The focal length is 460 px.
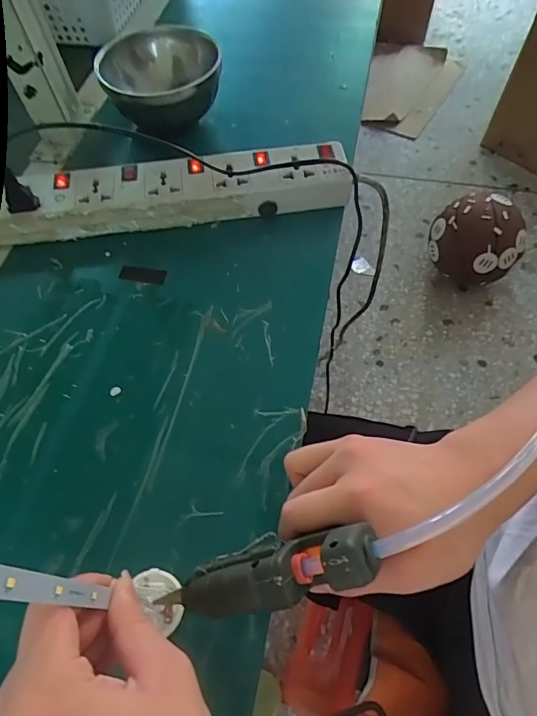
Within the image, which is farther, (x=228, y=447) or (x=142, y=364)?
(x=142, y=364)

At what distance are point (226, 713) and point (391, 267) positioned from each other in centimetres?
130.7

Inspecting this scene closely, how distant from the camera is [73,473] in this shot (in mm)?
332

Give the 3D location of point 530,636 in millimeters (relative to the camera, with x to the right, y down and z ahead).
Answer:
(151, 160, 266)

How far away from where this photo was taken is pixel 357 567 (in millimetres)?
203

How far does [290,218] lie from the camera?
452 mm

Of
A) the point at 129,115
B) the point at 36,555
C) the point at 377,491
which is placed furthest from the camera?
the point at 129,115

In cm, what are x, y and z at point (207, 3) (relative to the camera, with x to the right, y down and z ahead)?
(-9.5, -54.6, 71.2)

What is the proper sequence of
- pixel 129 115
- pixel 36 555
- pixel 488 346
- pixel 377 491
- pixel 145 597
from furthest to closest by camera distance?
pixel 488 346 → pixel 129 115 → pixel 36 555 → pixel 145 597 → pixel 377 491

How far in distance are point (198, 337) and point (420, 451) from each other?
196 mm

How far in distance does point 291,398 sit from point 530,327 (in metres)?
1.18

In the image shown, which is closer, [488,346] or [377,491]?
[377,491]

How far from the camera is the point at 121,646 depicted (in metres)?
0.21

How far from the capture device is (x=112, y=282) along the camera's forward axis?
0.42 metres

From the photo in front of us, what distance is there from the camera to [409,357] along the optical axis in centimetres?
122.0

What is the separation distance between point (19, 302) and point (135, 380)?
5.46 inches

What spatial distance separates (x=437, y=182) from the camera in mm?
1589

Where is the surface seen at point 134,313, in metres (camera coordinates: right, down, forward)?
(-0.115, -0.039, 0.399)

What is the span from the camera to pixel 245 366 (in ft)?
1.21

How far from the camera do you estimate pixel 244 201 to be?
1.417ft

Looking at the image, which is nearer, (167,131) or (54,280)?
(54,280)

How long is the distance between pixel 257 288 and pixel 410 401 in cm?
85.9

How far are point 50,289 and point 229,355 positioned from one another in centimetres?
17.9
